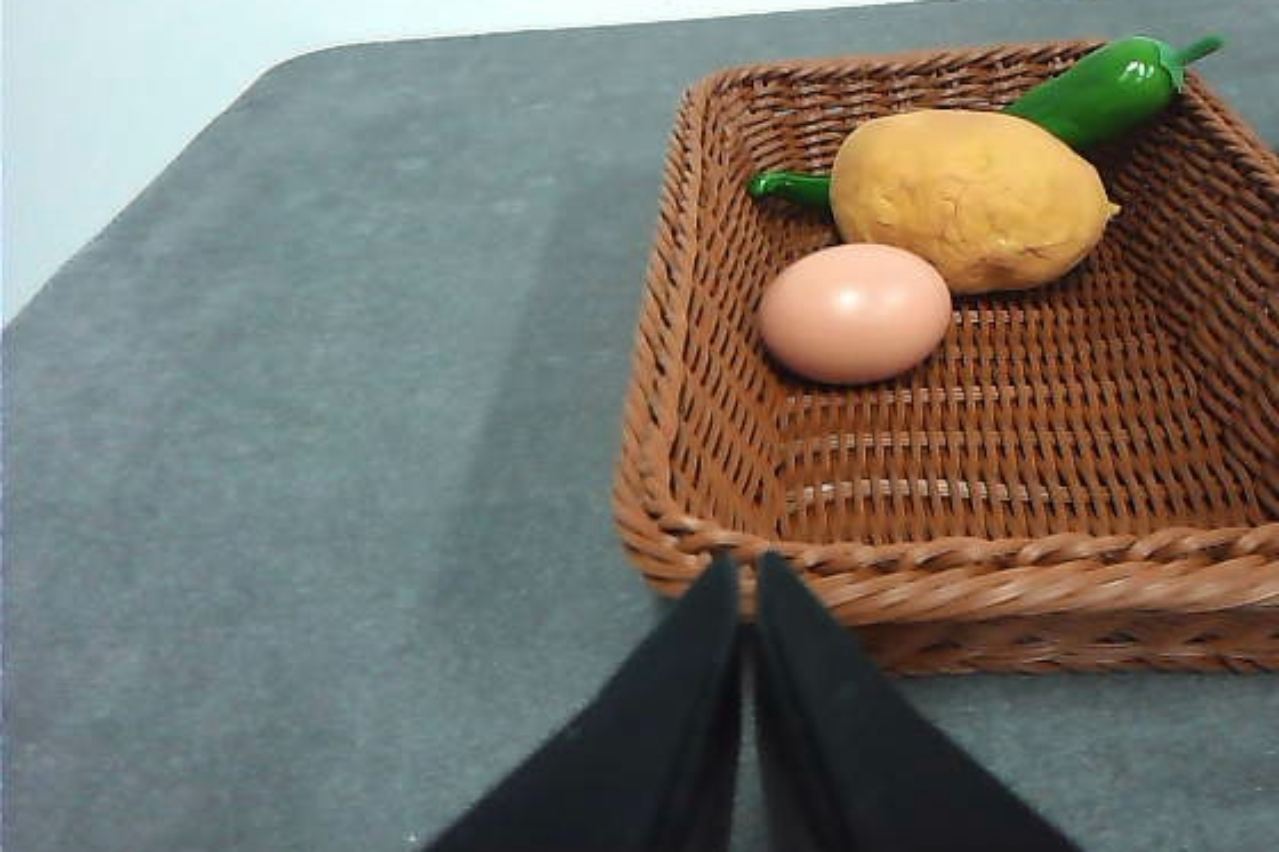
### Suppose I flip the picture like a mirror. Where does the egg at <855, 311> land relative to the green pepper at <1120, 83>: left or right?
right

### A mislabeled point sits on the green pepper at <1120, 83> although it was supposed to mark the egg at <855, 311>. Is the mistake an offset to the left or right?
right

